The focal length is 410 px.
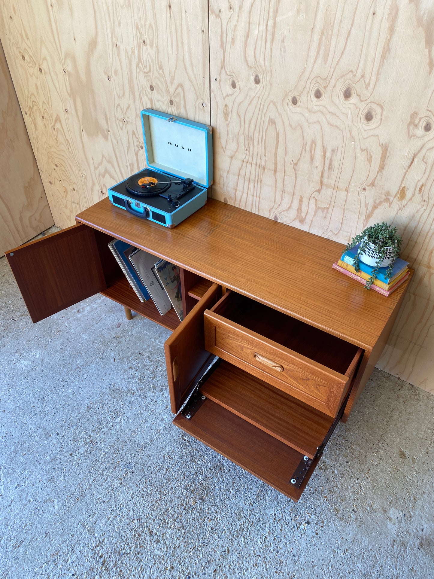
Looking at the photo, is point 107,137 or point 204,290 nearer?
point 204,290

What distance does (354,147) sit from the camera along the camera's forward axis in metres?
1.20

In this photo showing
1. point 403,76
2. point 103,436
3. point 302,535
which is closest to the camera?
point 403,76

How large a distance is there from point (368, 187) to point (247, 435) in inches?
33.2

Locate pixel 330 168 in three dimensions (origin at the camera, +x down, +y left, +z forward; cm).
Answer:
(-37, -35, 128)

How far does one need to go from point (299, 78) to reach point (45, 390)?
4.62 ft

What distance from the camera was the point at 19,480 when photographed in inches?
53.5

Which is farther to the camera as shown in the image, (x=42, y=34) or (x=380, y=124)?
(x=42, y=34)

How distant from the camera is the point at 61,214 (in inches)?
89.3

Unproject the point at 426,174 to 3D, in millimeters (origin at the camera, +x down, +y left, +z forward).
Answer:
(-314, -572, 1126)

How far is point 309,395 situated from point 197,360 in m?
0.37

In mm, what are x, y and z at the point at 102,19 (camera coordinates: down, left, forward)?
(-923, 391, 1414)

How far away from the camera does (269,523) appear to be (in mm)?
1260

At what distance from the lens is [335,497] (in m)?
1.31

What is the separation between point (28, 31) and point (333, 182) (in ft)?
4.38

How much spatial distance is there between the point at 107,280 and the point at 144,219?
16.7 inches

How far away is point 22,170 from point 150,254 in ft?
2.99

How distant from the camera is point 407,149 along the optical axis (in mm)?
1120

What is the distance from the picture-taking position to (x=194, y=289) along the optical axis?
57.9 inches

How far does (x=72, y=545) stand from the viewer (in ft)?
4.01

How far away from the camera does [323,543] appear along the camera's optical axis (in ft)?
4.00

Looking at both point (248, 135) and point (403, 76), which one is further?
point (248, 135)

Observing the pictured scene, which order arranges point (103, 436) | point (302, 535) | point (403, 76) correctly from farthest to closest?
1. point (103, 436)
2. point (302, 535)
3. point (403, 76)
